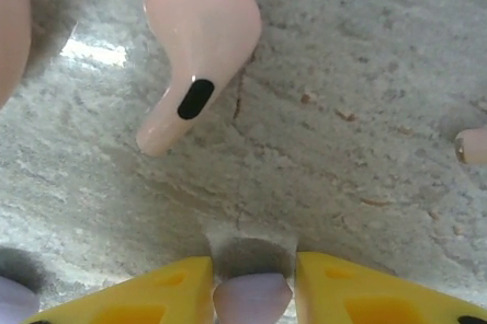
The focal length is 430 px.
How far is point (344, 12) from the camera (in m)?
0.064
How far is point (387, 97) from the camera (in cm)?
7.1
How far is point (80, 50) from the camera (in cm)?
6.8
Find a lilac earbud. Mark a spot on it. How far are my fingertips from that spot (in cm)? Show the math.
Where the fingertips would meet: at (254, 273), depth ≈ 9.3 cm
Lilac earbud: at (251, 302), depth ≈ 8.4 cm
Forward = object depth - fingertip depth = 8.4 - 9.3 = -0.9 cm
Right of the fingertips ≈ -0.1 cm
Down from the fingertips ≈ 0.2 cm
Total distance = √(forward² + right² + down²) = √((-0.9)² + (-0.1)² + 0.2²) = 0.9 cm
